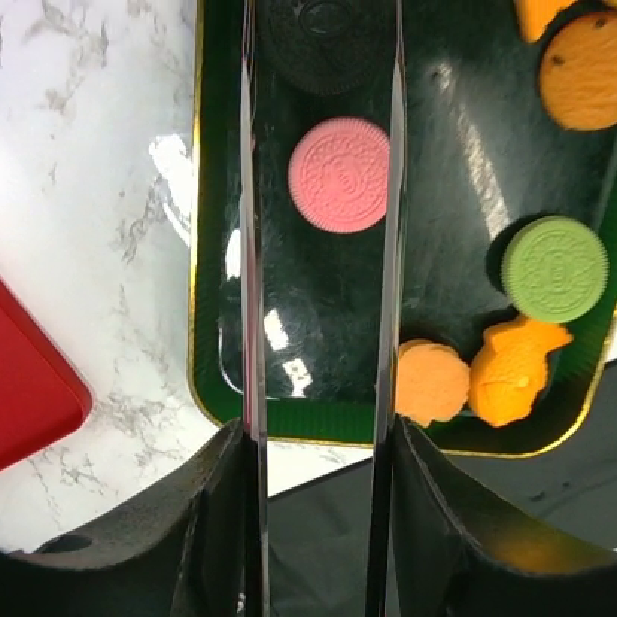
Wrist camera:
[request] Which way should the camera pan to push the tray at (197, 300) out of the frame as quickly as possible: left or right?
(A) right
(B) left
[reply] A
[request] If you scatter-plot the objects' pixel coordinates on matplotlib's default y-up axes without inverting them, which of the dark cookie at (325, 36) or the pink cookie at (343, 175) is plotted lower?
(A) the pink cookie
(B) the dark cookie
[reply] B
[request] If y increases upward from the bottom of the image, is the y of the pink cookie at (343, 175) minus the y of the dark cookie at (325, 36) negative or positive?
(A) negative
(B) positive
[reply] A
